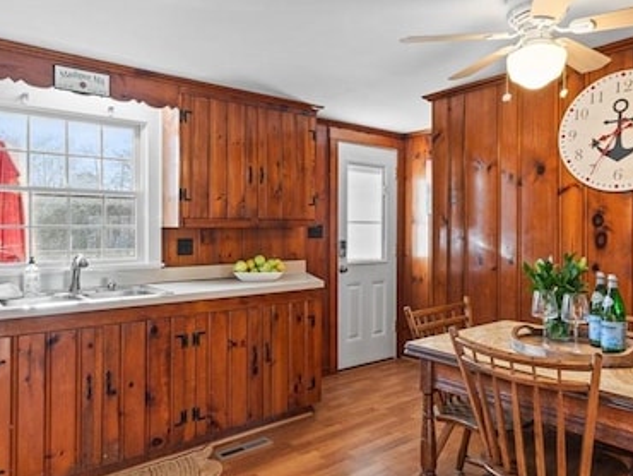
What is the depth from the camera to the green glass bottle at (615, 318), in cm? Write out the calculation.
Opposite edges: (614, 274), (612, 353)
Real span across the line of sight ≈ 30.8 cm
Span in pixels = √((614 − 612)² + (353 − 274)²) = 79 px
Focal length ≈ 500 px
Distance from the camera = focal length × real span / span in pixels = 500 × 30.8 / 79 = 194.9 cm
